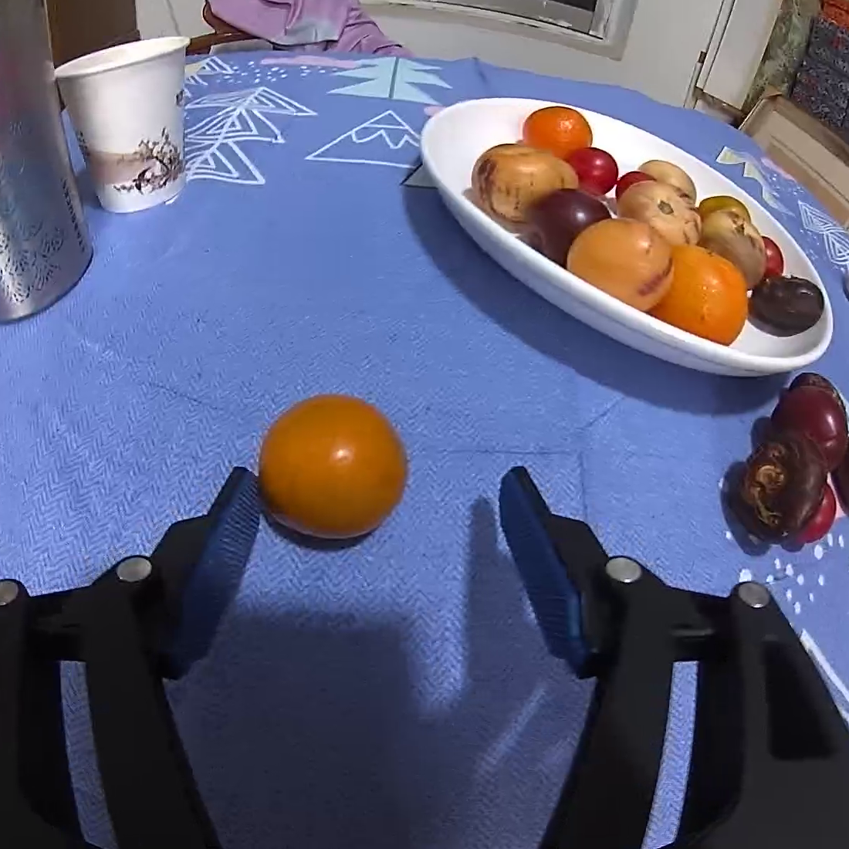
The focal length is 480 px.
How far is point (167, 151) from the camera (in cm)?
20.8
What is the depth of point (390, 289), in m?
0.194
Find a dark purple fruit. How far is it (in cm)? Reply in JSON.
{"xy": [564, 214], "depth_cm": 17.5}
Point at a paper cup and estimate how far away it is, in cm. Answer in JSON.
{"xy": [123, 92], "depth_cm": 16.9}
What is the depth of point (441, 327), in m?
0.182
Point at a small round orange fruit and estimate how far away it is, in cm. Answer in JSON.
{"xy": [333, 465], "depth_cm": 10.4}
